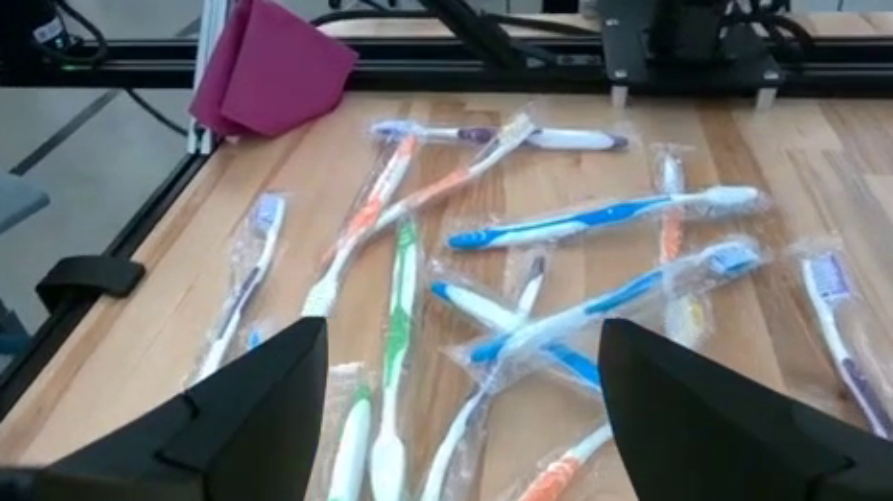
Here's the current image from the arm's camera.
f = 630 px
- Would the centre of the photo get closer to the blue-and-white toothbrush at (715, 265) if the blue-and-white toothbrush at (715, 265) were nudged slightly leftward?
- yes
- Which side of centre, right or left, is the only one the blue-and-white toothbrush at (715, 265) is present in?
- right
